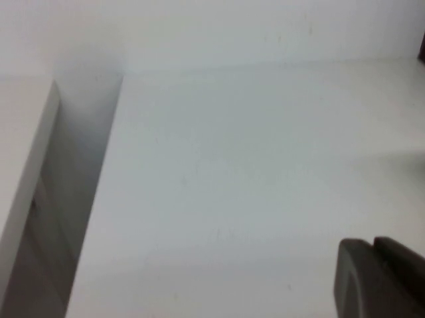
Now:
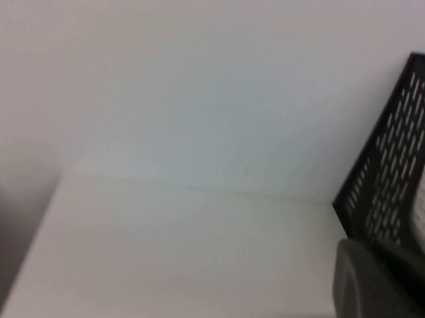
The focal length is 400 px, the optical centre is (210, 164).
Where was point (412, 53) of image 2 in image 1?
out of view
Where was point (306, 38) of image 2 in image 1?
out of view
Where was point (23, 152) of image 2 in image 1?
[68, 36]
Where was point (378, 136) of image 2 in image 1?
out of view
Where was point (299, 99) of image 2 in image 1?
out of view
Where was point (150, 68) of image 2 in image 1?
out of view
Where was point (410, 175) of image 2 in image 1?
out of view
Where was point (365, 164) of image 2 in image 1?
out of view
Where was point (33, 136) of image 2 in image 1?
[74, 15]
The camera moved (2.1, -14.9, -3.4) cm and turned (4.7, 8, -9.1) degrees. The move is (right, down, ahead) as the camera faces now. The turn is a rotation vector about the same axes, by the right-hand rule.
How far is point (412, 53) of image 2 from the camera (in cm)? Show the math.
Match in image 1: out of view, so can't triangulate
Estimated depth ≈ 51.4 cm
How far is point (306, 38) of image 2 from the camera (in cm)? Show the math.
Match in image 1: out of view, so can't triangulate
Estimated depth ≈ 49.6 cm
